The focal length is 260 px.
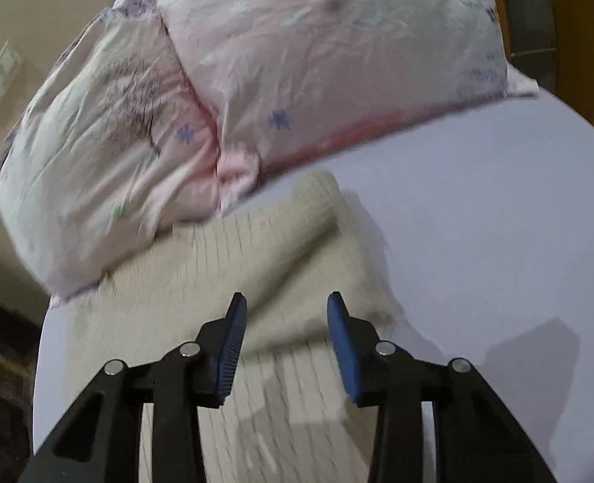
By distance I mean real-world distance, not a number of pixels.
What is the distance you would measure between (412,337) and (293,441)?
0.113 meters

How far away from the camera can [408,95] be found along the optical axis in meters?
0.256

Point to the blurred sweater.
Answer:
[254,265]

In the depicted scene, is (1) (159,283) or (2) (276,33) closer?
(2) (276,33)

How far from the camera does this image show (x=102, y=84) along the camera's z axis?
0.215m

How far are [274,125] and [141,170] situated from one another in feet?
0.591

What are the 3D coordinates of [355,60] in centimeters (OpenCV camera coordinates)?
(6.2, -18.5, 21.7)

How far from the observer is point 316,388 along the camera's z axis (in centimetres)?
16.1

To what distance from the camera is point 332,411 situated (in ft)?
0.482

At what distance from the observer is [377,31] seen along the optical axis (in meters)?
0.192

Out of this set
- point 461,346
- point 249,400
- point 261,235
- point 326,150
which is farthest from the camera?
point 326,150

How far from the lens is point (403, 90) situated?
250mm

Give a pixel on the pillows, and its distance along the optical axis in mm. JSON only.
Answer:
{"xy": [245, 86], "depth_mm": 238}

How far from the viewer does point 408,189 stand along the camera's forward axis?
24.5cm

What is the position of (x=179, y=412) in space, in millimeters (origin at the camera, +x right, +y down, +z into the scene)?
(-30, 45, 52)

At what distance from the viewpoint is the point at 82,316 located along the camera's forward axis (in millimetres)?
343

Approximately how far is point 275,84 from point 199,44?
0.104 meters

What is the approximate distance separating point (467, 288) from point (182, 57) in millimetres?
384
